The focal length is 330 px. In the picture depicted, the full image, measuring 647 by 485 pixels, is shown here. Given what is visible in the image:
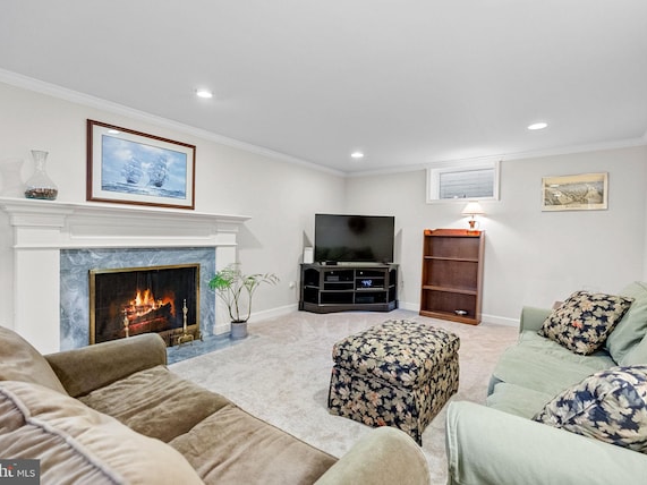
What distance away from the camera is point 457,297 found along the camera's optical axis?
5.02m

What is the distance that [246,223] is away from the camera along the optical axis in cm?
438

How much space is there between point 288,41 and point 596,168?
4030 mm

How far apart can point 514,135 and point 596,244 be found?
1.72 m

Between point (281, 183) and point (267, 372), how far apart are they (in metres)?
2.83

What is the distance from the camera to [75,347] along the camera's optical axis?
9.31ft

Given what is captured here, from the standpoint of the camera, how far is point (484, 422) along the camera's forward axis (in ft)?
3.42

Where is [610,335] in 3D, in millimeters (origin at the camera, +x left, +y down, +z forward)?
(-1854, 605, 2114)

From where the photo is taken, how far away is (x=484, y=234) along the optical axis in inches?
184

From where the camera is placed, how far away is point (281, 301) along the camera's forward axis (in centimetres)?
492

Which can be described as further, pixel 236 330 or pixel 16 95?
pixel 236 330

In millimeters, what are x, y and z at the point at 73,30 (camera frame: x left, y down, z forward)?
(1462, -1240, 1914)

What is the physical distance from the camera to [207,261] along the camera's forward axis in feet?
12.7

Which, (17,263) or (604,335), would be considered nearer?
(604,335)

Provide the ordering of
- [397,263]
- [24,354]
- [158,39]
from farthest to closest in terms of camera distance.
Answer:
[397,263] → [158,39] → [24,354]

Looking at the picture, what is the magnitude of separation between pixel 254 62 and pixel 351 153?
2.55 m

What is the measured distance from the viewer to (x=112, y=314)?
315 centimetres

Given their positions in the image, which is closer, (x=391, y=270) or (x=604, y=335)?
(x=604, y=335)

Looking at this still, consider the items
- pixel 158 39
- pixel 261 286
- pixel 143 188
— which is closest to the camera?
pixel 158 39

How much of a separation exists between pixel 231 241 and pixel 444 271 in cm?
323

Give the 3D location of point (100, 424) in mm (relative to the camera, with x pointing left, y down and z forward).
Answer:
(435, 355, 639)

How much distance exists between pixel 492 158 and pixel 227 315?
4.18m

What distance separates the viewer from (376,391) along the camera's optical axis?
204 centimetres
